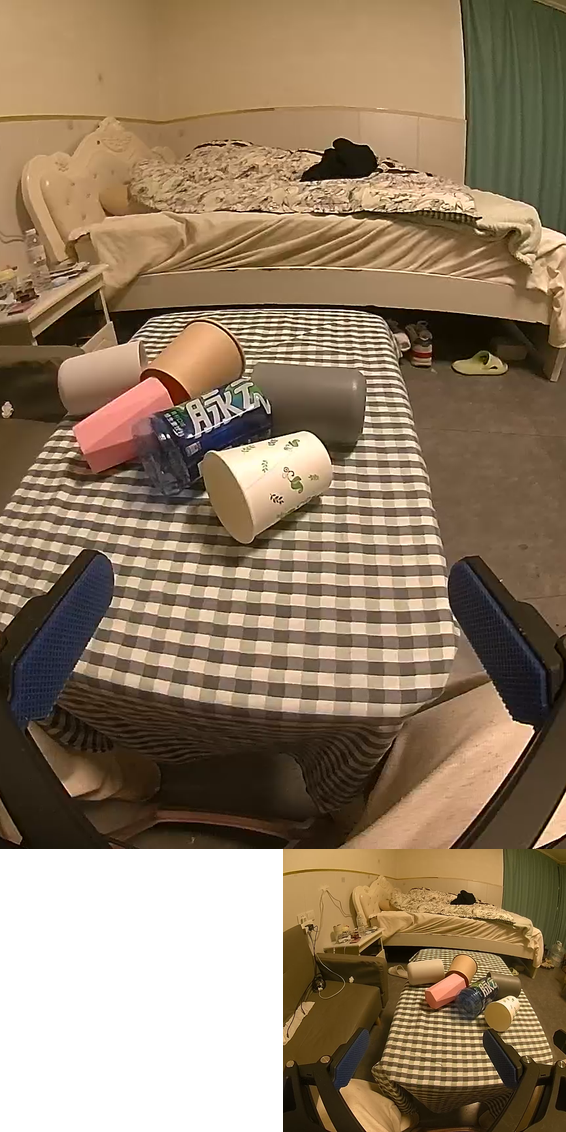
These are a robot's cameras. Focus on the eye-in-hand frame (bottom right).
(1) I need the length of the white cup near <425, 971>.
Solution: ~10.5 cm
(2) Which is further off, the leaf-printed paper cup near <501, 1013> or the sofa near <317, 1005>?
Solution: the sofa
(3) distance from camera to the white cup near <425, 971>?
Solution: ~40.0 cm
